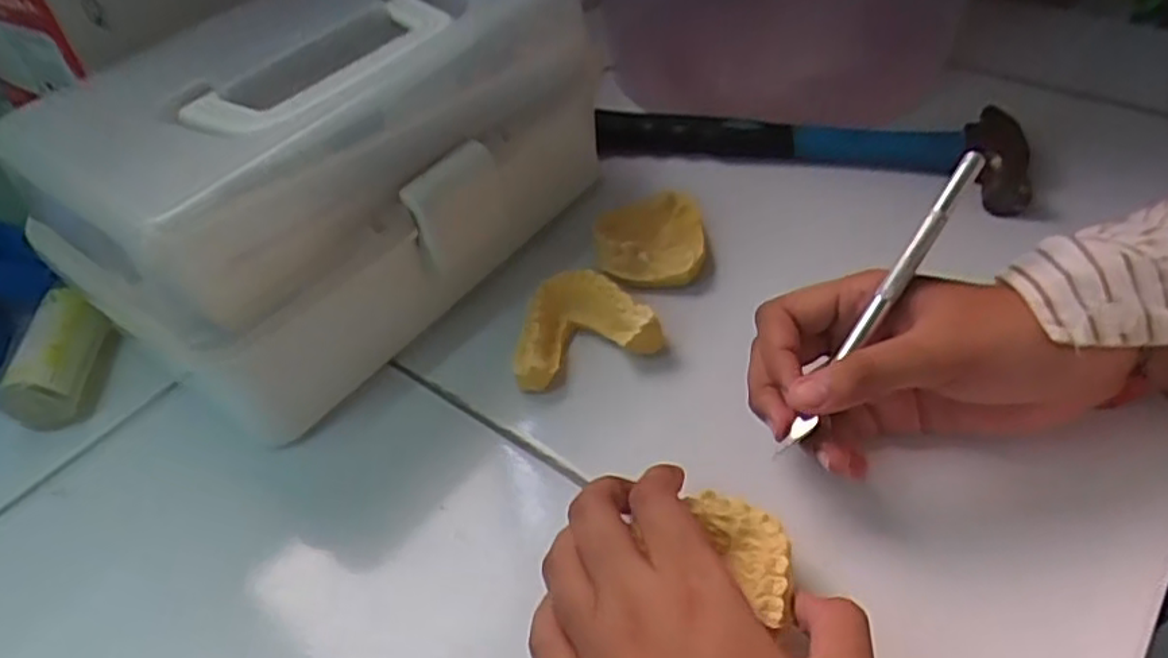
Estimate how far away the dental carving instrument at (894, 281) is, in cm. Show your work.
Edges: (977, 152), (786, 448)
Physical size parallel to the image plane ≈ 13.3 cm
Size in the image = sqrt((977 - 786)^2 + (448 - 152)^2) = 352 px
Focal length ≈ 780 px
Distance = focal length * physical size / size in the image = 780 * 13.3 / 352 = 29.5 cm
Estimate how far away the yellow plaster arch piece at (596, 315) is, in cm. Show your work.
Edges: (512, 370), (659, 320)
Physical size parallel to the image plane ≈ 7.4 cm
Size in the image = sqrt((659 - 512)^2 + (370 - 320)^2) = 155 px
Distance = focal length * physical size / size in the image = 780 * 7.4 / 155 = 37.2 cm
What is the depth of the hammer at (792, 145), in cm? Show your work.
Edges: (598, 153), (1030, 153)
Physical size parallel to the image plane ≈ 25.9 cm
Size in the image = 1030 - 598 = 432 px
Distance = focal length * physical size / size in the image = 780 * 25.9 / 432 = 46.8 cm
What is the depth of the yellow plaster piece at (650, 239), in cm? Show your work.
Edges: (593, 239), (707, 239)
Physical size parallel to the image plane ≈ 6.1 cm
Size in the image = 707 - 593 = 114 px
Distance = focal length * physical size / size in the image = 780 * 6.1 / 114 = 41.7 cm
